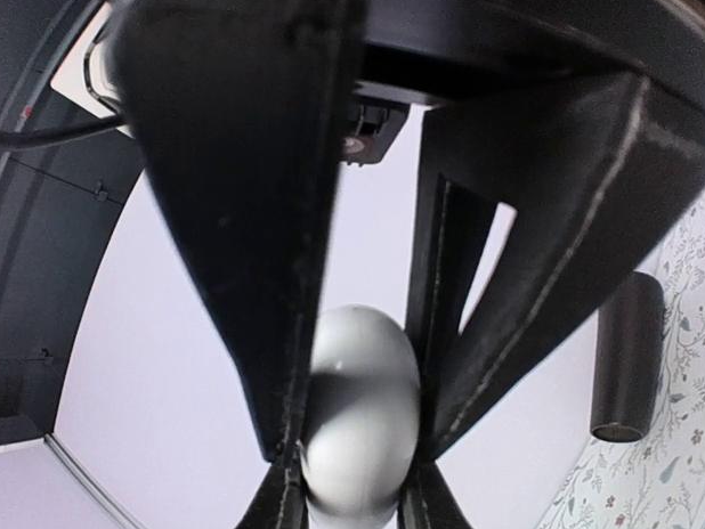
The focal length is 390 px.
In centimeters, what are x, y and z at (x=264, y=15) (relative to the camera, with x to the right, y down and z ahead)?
(-0.6, -1.7, 2.3)

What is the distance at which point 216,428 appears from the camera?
60.6cm

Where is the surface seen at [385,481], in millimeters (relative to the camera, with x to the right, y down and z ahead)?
(6, 41, 66)

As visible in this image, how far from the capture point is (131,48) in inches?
0.88

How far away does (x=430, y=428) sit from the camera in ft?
0.224

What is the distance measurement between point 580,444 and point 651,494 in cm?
21.0

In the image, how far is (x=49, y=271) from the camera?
216.4 centimetres

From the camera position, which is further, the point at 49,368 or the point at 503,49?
the point at 49,368

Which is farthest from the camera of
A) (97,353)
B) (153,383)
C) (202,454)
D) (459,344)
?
(97,353)

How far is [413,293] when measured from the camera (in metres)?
0.089

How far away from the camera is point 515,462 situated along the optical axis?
1.608 ft

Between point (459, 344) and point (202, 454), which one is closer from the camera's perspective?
point (459, 344)

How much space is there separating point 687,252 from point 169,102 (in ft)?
1.971

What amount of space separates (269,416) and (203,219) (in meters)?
0.035

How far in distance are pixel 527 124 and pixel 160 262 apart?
0.738 metres

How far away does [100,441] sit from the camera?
0.660 metres

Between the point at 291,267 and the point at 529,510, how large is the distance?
0.634m

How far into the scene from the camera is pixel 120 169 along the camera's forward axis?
103.46 inches

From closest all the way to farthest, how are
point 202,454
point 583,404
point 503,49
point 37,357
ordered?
point 503,49, point 583,404, point 202,454, point 37,357

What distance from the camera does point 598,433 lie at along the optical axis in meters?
0.373

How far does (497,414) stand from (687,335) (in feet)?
0.938

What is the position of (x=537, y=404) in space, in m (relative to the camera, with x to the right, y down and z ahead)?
(0.268, 0.203, 0.497)

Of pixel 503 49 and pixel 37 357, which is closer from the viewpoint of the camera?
pixel 503 49
